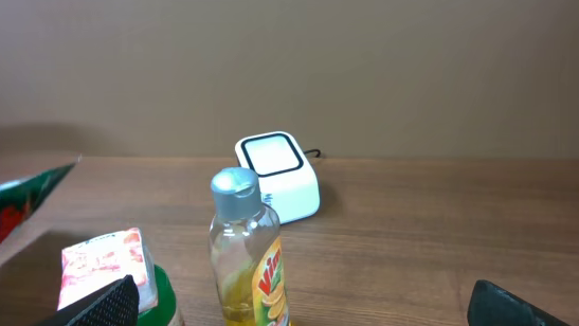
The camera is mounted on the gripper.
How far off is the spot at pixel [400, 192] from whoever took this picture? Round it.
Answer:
50 cm.
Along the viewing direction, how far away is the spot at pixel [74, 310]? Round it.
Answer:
7 cm.
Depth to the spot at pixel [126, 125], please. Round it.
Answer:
71 cm.
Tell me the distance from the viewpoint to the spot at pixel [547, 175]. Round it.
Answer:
50 cm.
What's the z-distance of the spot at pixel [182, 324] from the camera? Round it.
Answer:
27 cm.
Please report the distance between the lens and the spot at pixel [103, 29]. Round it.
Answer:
63 cm.
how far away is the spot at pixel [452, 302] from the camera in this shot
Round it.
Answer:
31 cm.
